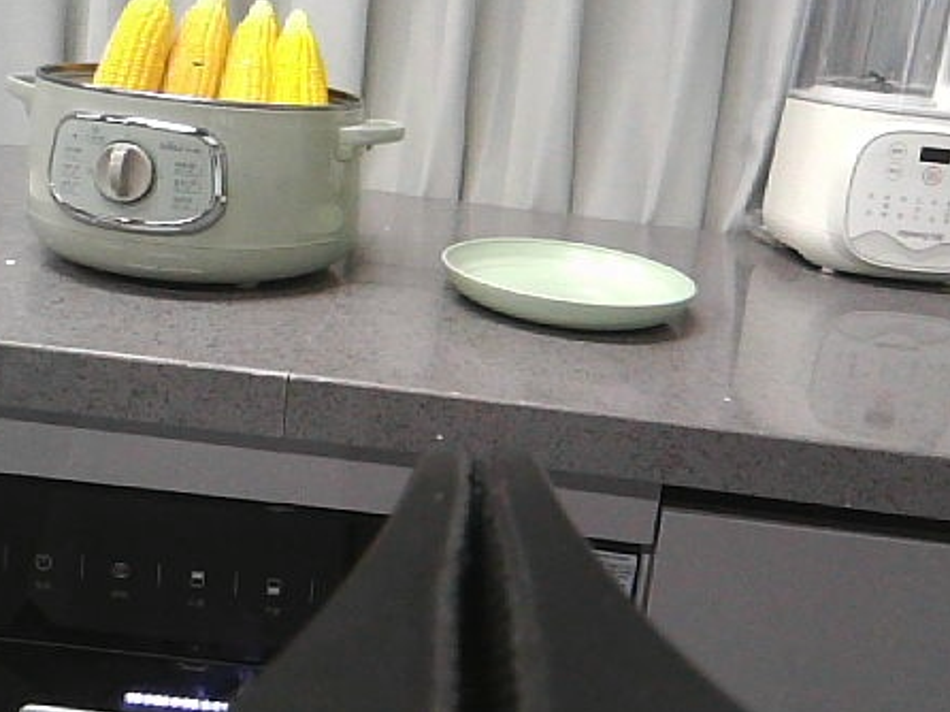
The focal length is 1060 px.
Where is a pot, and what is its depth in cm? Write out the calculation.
Location: (156, 186)
Edges: (30, 162), (357, 196)
Size in the image = √((357 - 30)² + (196 - 162)²) = 329 px
Real size ≈ 22.5 cm
Depth = focal length × real size / size in the image = 1060 × 22.5 / 329 = 72.5 cm
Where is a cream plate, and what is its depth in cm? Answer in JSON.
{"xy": [550, 276], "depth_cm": 87.5}
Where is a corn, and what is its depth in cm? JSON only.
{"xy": [137, 43], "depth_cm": 82.5}
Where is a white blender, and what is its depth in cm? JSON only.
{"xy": [887, 186], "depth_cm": 100.1}
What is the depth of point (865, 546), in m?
0.635
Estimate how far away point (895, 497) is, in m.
0.616
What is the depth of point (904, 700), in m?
0.660
